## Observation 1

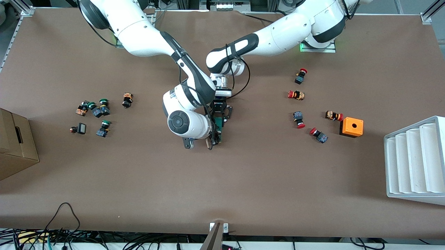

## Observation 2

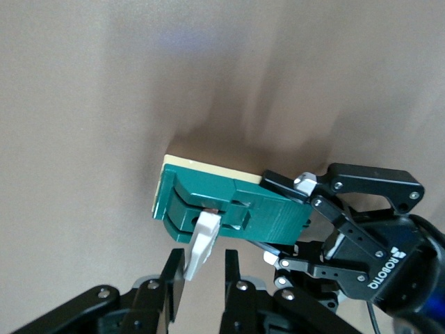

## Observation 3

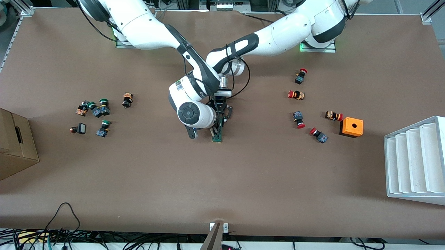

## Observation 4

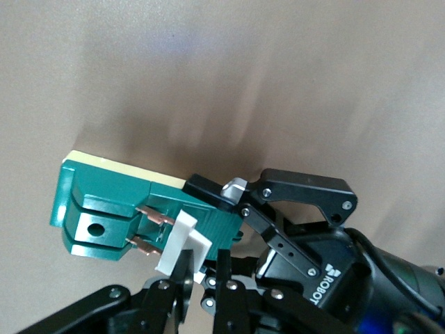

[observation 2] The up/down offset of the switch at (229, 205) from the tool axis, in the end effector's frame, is 3.1 cm up.
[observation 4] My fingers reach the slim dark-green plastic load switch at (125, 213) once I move 4.3 cm left, 3.7 cm up and 1.3 cm back.
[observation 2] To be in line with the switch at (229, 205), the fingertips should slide 1.5 cm right.
